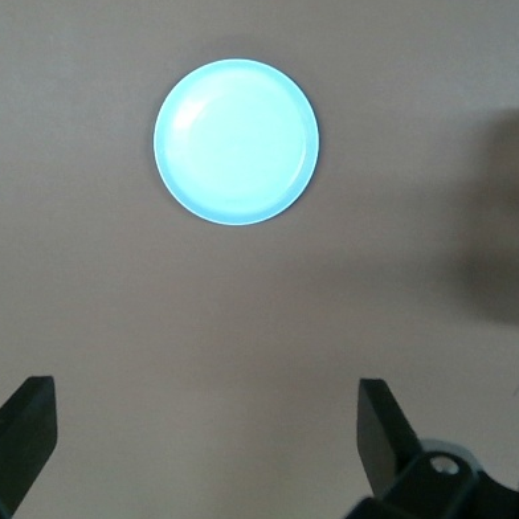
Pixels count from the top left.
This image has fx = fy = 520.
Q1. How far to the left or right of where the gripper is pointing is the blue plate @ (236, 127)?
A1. right by 0.7cm

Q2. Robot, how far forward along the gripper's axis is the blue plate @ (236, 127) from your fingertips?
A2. 43.1cm

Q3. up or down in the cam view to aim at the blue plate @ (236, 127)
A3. up

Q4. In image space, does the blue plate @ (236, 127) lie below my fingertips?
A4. no

